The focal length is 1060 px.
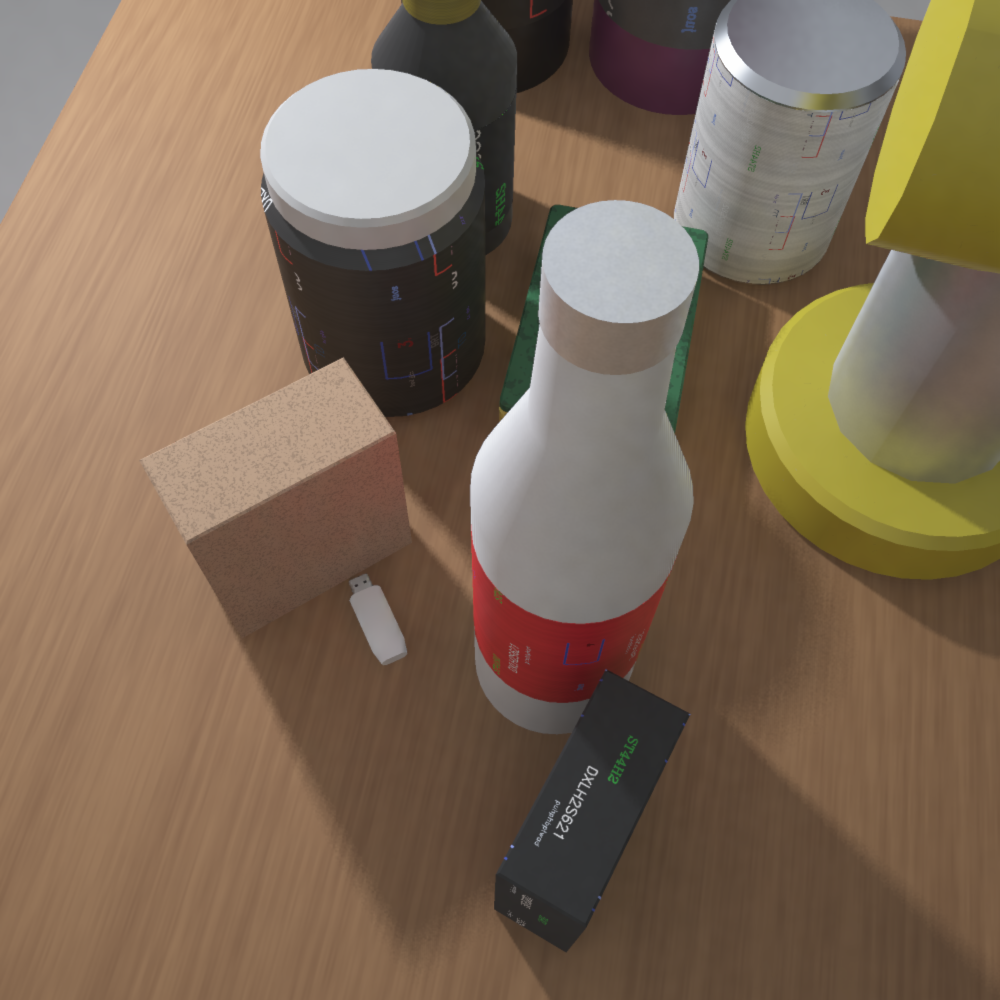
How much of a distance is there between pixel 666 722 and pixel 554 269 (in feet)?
0.526

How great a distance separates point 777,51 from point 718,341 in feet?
0.405

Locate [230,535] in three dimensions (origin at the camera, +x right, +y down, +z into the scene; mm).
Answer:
(-87, 12, 345)

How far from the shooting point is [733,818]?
0.382 metres

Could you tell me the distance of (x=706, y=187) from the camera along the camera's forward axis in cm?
45.7

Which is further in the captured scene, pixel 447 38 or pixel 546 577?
pixel 447 38

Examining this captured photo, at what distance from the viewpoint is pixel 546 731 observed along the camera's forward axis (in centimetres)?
39.3

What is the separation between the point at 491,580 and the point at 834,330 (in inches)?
8.62

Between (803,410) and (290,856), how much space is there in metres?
0.256

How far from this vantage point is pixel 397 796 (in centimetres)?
38.4

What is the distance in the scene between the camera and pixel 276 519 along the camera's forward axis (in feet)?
1.160

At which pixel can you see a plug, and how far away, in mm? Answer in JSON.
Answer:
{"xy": [377, 620], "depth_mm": 407}

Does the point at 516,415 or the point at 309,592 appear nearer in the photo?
the point at 516,415

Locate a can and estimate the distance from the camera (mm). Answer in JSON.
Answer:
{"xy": [785, 130], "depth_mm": 408}

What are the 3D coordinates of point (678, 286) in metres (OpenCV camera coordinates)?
(0.034, -0.040, 0.201)

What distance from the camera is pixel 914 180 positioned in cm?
27.4

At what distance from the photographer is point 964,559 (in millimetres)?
406

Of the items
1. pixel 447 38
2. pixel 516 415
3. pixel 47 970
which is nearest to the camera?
pixel 516 415

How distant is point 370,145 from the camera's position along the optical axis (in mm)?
366
